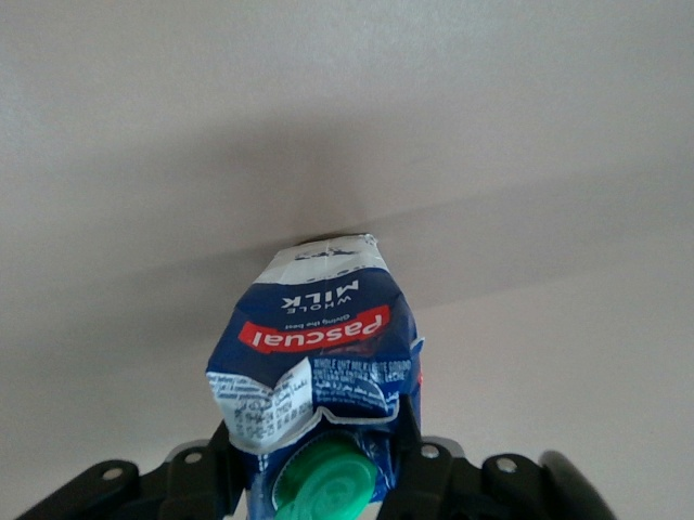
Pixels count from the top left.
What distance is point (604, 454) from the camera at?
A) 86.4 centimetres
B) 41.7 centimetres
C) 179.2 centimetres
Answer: B
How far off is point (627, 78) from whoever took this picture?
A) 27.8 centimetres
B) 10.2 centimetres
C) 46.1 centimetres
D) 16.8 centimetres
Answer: A
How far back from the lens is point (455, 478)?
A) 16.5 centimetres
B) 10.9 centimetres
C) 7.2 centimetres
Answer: B
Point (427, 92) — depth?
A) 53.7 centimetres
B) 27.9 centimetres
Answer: B
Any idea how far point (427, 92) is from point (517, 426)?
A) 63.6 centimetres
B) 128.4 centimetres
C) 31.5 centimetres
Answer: C
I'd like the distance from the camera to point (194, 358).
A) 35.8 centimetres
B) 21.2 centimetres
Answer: A
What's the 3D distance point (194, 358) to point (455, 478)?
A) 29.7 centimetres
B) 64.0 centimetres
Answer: A
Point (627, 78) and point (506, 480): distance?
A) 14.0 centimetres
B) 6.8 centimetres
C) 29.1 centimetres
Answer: C
